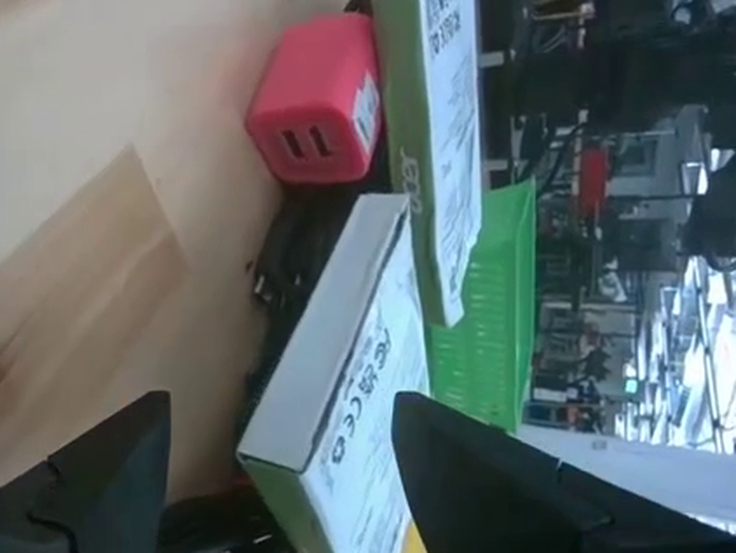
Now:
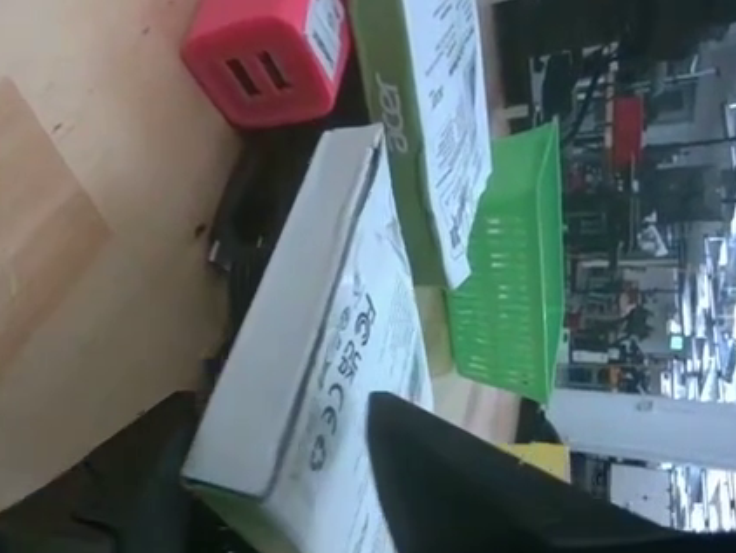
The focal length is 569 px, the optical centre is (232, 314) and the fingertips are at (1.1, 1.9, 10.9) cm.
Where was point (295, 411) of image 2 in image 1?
[327, 411]
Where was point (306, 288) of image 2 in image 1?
[339, 321]
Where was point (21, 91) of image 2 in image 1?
[138, 152]
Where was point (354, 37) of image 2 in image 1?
[385, 119]
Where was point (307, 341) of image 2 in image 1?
[339, 360]
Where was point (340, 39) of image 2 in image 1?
[375, 120]
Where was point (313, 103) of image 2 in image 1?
[350, 170]
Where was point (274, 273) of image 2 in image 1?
[314, 306]
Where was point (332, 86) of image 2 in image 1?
[367, 158]
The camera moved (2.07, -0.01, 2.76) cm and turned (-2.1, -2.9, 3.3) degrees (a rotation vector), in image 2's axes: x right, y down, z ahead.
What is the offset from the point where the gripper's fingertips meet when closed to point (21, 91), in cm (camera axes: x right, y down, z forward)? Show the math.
Match in image 1: (138, 152)
Lens distortion: small
Corrected for the turn = (138, 152) rotated by (2.1, 2.9, -3.3) degrees = (157, 135)
Disparity in x = 157 − 21 = 136 px
Pixels from centre = 157 − 232 = -75 px
Depth = (focal length × move right − pixels from centre × move ahead) ÷ disparity = (569 × 2.07 − (-75) × 2.76) ÷ 136 = (1177.83 − (-207)) ÷ 136 = 1384.83 ÷ 136 = 10.2 cm
Right of the camera = (x − centre x) × depth ÷ focal length = (21 − 232) × 10.2 ÷ 569 = -3.8 cm
Down from the camera = (y − centre y) × depth ÷ focal length = (91 − 314) × 10.2 ÷ 569 = -4.0 cm
Offset = (right, down, depth) − fingertips = (-3.8, -4.0, 10.2) − (1.1, 1.9, 10.9) = (-4.9, -5.9, -0.7) cm
Between the fingers? no
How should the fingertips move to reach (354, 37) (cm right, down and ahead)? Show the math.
Match in image 1: (385, 119)
Lens distortion: small
Corrected for the turn = (385, 119) rotated by (2.1, 2.9, -3.3) degrees = (406, 83)
Disparity in x = 406 − 354 = 52 px
Pixels from centre = 406 − 232 = 174 px
Depth = (focal length × move right − pixels from centre × move ahead) ÷ disparity = (569 × 2.07 − 174 × 2.76) ÷ 52 = (1177.83 − 480.24) ÷ 52 = 697.59 ÷ 52 = 13.4 cm
Right of the camera = (x − centre x) × depth ÷ focal length = (354 − 232) × 13.4 ÷ 569 = 2.9 cm
Down from the camera = (y − centre y) × depth ÷ focal length = (37 − 314) × 13.4 ÷ 569 = -6.5 cm
Offset = (right, down, depth) − fingertips = (2.9, -6.5, 13.4) − (1.1, 1.9, 10.9) = (1.8, -8.4, 2.5) cm
Between the fingers? no
